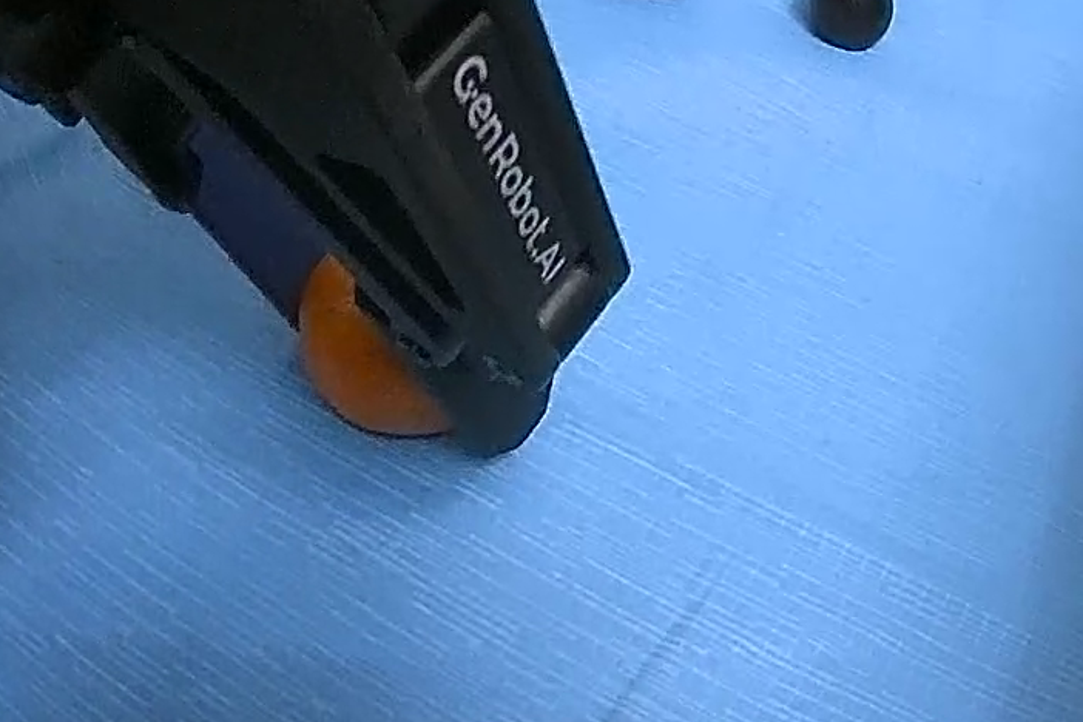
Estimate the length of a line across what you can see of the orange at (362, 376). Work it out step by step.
True span ≈ 3.1 cm
Opposite edges: (304, 288), (402, 436)
Span in the image = sqrt((402 - 304)^2 + (436 - 288)^2) = 178 px
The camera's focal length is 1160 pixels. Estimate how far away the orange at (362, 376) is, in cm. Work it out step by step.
Distance from the camera = focal length * true span / span in the image = 1160 * 3.1 / 178 = 20.2 cm
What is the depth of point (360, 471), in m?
0.20
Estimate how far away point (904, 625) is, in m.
0.20
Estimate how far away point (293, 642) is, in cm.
18.3
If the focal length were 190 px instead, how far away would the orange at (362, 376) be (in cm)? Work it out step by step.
Distance from the camera = focal length * true span / span in the image = 190 * 3.1 / 178 = 3.3 cm
